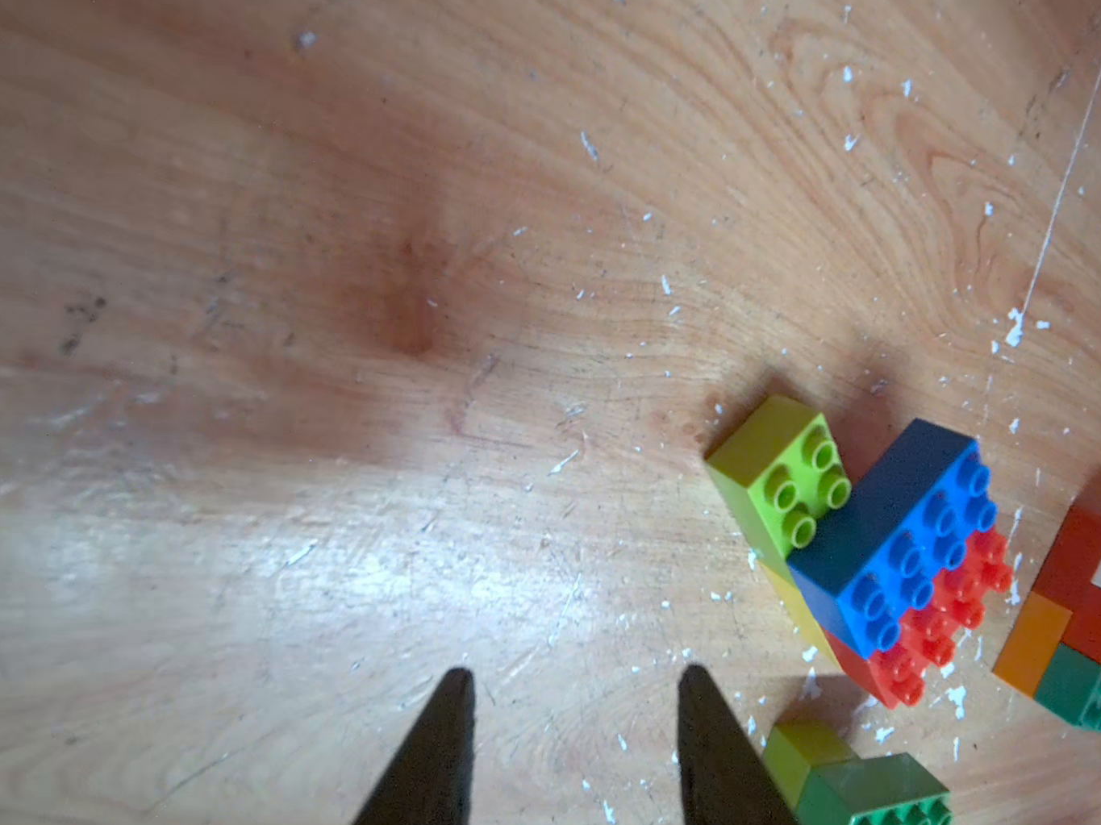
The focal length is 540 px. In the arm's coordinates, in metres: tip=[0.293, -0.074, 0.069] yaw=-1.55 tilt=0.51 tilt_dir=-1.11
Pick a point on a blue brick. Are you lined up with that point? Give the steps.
Blue brick: pixel (898, 533)
Spot straight below the gripper: (479, 545)
Error right in the picture ≈ 0.110 m
Error up in the picture ≈ -0.004 m
Picture right, in the arm's axes = (cos(yaw), sin(yaw)) = (cos(-1.55), sin(-1.55)) = (0.021, -1.000)
Picture up, in the arm's axes = (-sin(yaw), cos(yaw)) = (1.000, 0.021)
Move = error right × picture right + error up × picture up = 0.110 × (0.021, -1.000) + (-0.004) × (1.000, 0.021) = (-0.002, -0.110) m
Goal = tip + move = (0.293, -0.074) + (-0.002, -0.110) = (0.291, -0.184) m
Length of the move = √((-0.002)² + (-0.110)²) = 0.110 m
Lined up (within 0.02 m)? 0.110 ≥ 0.02, so no
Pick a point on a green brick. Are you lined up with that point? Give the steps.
Green brick: pixel (1091, 694)
Spot straight below the gripper: (479, 545)
Error right in the picture ≈ 0.286 m
Error up in the picture ≈ -0.130 m
Picture right, in the arm's axes = (cos(yaw), sin(yaw)) = (cos(-1.55), sin(-1.55)) = (0.021, -1.000)
Picture up, in the arm's axes = (-sin(yaw), cos(yaw)) = (1.000, 0.021)
Move = error right × picture right + error up × picture up = 0.286 × (0.021, -1.000) + (-0.130) × (1.000, 0.021) = (-0.124, -0.289) m
Goal = tip + move = (0.293, -0.074) + (-0.124, -0.289) = (0.169, -0.363) m
Length of the move = √((-0.124)² + (-0.289)²) = 0.314 m
Lined up (within 0.02 m)? 0.314 ≥ 0.02, so no
